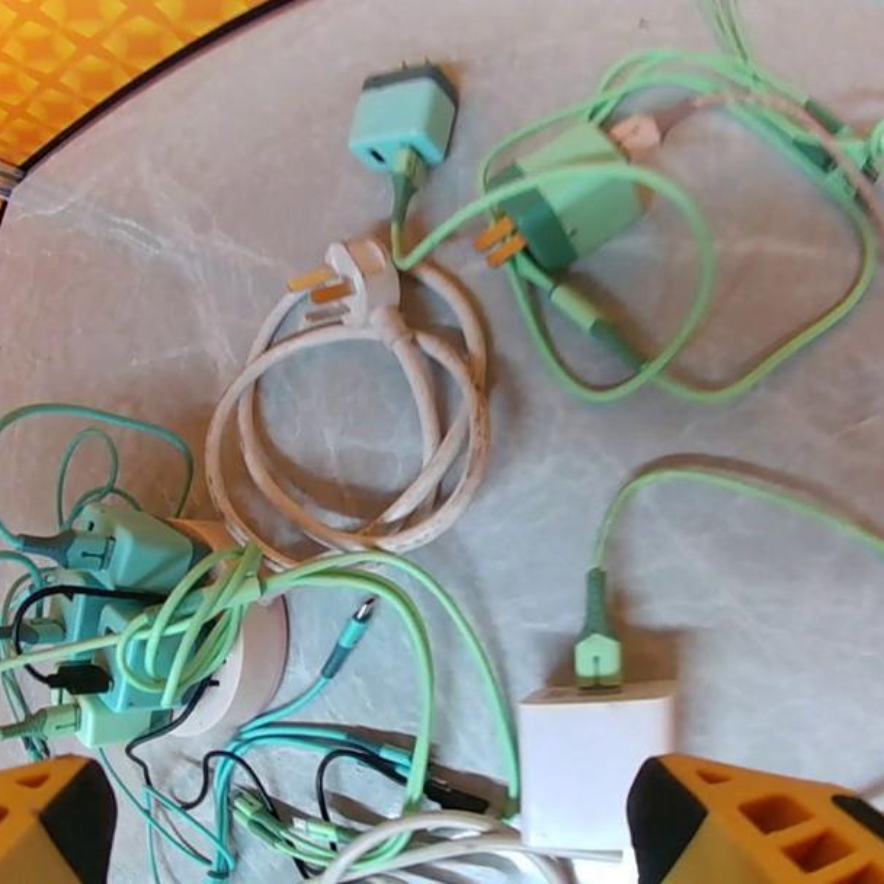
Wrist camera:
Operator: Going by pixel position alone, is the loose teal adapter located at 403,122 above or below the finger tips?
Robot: above
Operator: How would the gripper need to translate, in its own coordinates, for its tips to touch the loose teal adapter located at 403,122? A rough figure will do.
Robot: 1 cm to the right; 11 cm up; 21 cm forward
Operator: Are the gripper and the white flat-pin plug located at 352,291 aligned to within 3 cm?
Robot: no
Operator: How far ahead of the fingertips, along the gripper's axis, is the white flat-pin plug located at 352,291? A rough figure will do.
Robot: 19 cm
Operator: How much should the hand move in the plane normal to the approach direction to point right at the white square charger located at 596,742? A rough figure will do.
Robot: 6 cm to the right; 6 cm down
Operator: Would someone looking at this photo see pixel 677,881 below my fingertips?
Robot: yes
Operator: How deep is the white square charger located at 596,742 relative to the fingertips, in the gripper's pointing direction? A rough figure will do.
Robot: 5 cm
